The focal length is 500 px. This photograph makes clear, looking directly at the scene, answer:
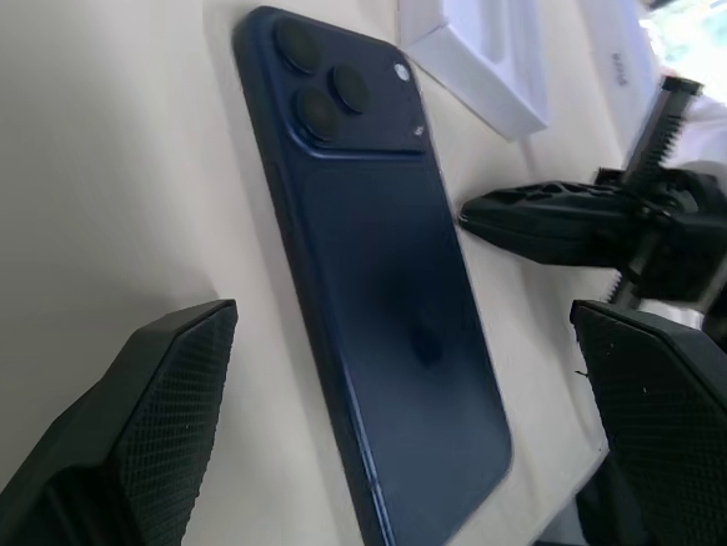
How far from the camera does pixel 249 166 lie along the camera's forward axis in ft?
0.391

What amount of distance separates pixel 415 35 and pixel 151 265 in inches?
5.28

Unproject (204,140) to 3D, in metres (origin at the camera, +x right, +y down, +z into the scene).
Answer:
(-0.036, -0.030, 0.111)

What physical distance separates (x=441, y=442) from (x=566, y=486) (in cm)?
9.7

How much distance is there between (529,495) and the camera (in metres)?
0.178

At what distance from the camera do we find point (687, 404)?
6.7 centimetres

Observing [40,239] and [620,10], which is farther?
[620,10]

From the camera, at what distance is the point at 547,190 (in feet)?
0.656

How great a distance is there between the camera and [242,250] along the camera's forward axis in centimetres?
11.3

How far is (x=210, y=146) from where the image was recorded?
112 mm

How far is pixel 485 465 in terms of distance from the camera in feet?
0.512

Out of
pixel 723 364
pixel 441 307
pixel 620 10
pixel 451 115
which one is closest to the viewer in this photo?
pixel 723 364

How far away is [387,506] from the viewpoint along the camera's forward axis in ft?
0.396

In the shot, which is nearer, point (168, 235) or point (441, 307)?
point (168, 235)

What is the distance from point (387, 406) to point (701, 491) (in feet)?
0.242

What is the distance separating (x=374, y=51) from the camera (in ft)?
0.513

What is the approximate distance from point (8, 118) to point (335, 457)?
0.098m

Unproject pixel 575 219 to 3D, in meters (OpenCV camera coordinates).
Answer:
(0.082, -0.021, 0.189)

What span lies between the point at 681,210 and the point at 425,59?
0.114 m

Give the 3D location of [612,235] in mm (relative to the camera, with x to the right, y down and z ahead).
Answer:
(99, -15, 193)

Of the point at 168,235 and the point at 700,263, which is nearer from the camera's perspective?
the point at 168,235

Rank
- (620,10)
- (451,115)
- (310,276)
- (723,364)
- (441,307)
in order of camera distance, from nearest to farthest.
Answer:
(723,364)
(310,276)
(441,307)
(451,115)
(620,10)

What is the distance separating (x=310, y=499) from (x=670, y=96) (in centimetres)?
19.2
